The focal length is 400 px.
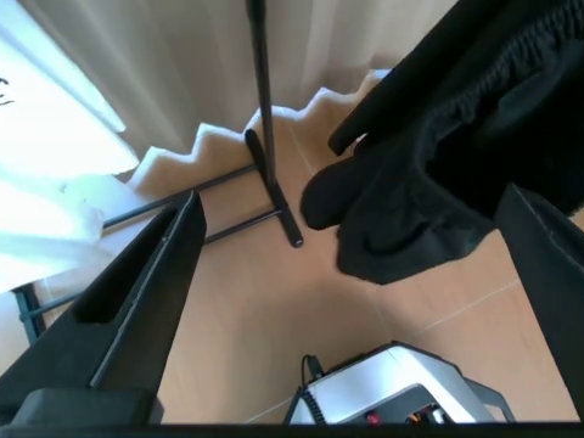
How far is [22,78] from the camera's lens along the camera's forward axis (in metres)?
0.580

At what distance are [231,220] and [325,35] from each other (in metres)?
0.593

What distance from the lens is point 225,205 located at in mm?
1266

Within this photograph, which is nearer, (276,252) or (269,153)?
(269,153)

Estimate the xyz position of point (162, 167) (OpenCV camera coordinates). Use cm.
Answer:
(-40.9, -16.5, 130.4)

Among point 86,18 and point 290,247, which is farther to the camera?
point 290,247

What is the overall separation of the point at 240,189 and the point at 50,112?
2.167 ft

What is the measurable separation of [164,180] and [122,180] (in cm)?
12.6

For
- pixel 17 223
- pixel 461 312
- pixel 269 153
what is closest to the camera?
pixel 17 223

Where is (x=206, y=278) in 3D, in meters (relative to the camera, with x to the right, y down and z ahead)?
(-0.251, 0.174, 1.202)

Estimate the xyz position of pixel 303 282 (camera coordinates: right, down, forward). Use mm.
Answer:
(36, 190, 1194)

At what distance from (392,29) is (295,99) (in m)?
0.346

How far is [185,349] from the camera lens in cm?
115.0

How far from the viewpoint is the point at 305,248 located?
1.223m

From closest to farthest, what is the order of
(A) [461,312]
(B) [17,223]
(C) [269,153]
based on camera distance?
(B) [17,223]
(C) [269,153]
(A) [461,312]

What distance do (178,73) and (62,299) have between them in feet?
2.282

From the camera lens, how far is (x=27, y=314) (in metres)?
1.148

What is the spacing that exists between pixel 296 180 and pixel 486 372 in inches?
31.96

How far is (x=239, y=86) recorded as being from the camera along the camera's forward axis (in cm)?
108.4

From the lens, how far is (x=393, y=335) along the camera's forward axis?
115.1 cm

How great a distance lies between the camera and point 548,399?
3.586 feet

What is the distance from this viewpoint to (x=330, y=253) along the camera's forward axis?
1222 mm

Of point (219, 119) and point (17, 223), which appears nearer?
point (17, 223)
